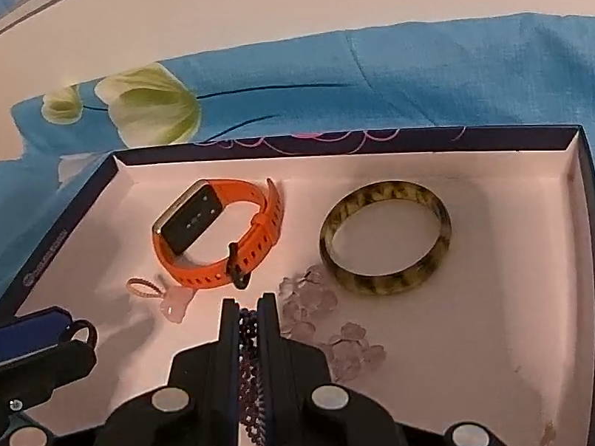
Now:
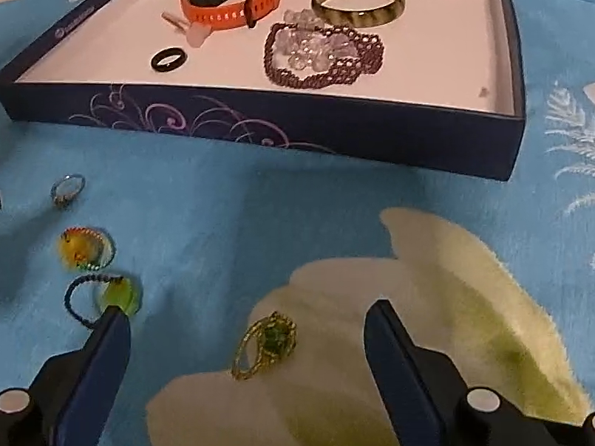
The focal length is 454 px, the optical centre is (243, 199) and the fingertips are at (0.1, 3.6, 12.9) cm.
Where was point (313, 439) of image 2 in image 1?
out of view
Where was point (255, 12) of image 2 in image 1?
[244, 265]
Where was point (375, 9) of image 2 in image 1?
[405, 270]
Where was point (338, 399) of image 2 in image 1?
out of view
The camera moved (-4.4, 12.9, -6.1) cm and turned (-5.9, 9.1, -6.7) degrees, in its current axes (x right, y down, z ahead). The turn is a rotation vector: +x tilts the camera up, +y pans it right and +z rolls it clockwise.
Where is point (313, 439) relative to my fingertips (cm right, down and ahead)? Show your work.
Match in image 1: out of view, so can't triangulate
Depth ~ 11.4 cm
Right of the camera ~ 2.0 cm
Down from the camera ~ 6.8 cm
From the fingertips = (right, down, depth) - fingertips = (2.0, 6.8, 11.4) - (0.1, 3.6, 12.9) = (1.9, 3.2, -1.5) cm
Between the fingers? no
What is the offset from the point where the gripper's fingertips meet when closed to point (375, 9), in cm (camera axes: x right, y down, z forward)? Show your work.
Match in image 1: (405, 270)
Lens distortion: too large to triangulate
Depth ~ 24.6 cm
Right of the camera ~ 7.9 cm
Down from the camera ~ -11.3 cm
From the fingertips = (right, down, depth) - fingertips = (7.9, -11.3, 24.6) - (0.1, 3.6, 12.9) = (7.8, -14.9, 11.7) cm
Between the fingers? no
